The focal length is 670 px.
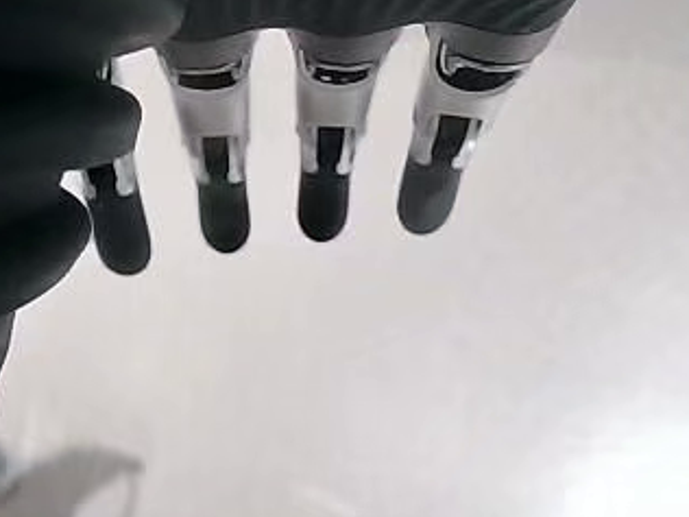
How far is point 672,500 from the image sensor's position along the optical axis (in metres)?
0.56

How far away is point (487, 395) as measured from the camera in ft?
1.96

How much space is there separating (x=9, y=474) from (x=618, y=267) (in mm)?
603

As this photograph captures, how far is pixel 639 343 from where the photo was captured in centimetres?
60.1

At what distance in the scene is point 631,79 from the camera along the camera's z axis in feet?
2.19

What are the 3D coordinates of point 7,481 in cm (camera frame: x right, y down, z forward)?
(-33.1, 21.8, 61.2)

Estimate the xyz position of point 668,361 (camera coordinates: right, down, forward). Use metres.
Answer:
(0.273, 0.090, 0.595)

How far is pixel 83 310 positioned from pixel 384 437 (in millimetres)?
328

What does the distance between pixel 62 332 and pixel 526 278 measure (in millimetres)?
454

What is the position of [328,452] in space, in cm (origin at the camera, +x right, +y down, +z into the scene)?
(-1.5, 17.7, 59.5)

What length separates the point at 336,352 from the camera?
2.041 feet

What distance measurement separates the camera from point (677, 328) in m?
0.60

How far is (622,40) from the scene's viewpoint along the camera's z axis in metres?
0.68

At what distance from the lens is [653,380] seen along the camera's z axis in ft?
1.94

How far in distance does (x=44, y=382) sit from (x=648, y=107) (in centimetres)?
62.9

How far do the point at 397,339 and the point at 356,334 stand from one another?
38 mm

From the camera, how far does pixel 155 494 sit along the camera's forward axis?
0.60m

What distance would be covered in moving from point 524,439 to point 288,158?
34.8 centimetres
